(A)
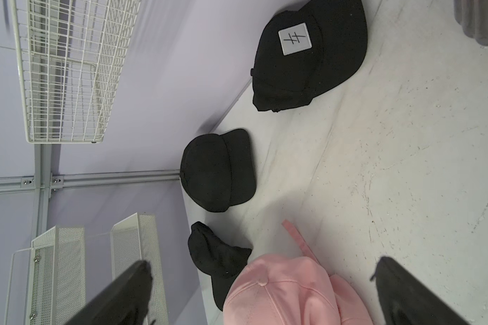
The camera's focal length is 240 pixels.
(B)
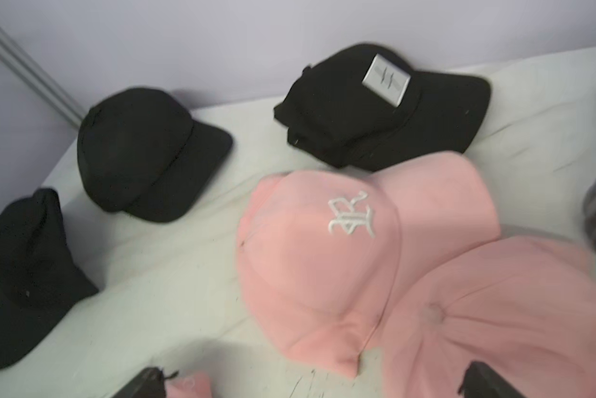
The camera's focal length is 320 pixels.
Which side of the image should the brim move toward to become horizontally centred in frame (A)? Left.
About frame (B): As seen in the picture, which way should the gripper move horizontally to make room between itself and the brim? Right.
